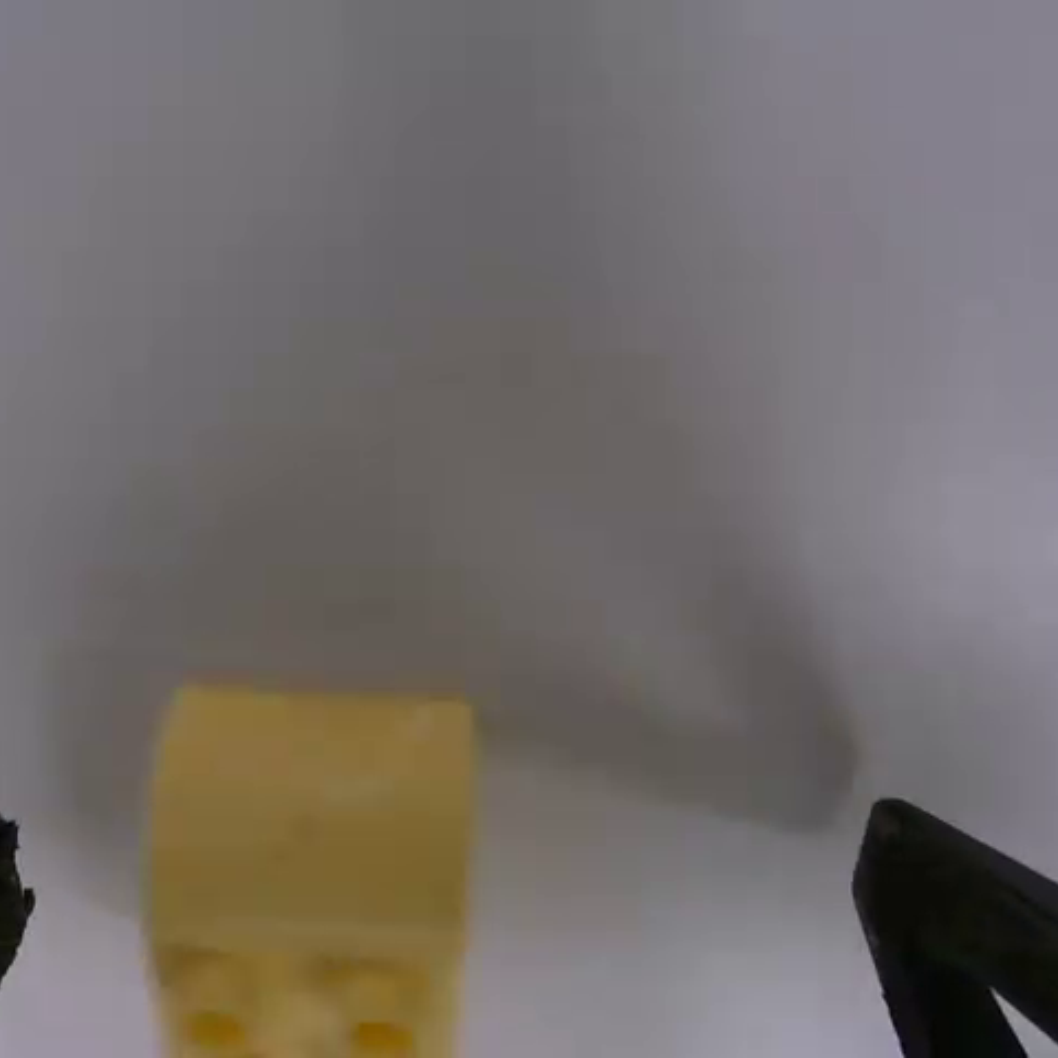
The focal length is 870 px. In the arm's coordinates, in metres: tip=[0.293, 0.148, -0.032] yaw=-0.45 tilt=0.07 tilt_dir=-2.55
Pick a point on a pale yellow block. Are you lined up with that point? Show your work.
Pale yellow block: pixel (309, 814)
Where the gripper would land: (438, 856)
Gap right in the picture ≈ -0.012 m
Gap up in the picture ≈ 0.012 m
Picture right, in the arm's axes = (cos(yaw), sin(yaw)) = (cos(-0.45), sin(-0.45)) = (0.900, -0.435)
Picture up, in the arm's axes = (-sin(yaw), cos(yaw)) = (0.435, 0.900)
Move = gap right × picture right + gap up × picture up = -0.012 × (0.900, -0.435) + 0.012 × (0.435, 0.900) = (-0.006, 0.016) m
Target = tip + move = (0.293, 0.148) + (-0.006, 0.016) = (0.287, 0.164) m
Length of the move = √((-0.006)² + 0.016²) = 0.017 m
Lined up (within 0.02 m)? 0.017 < 0.02, so yes
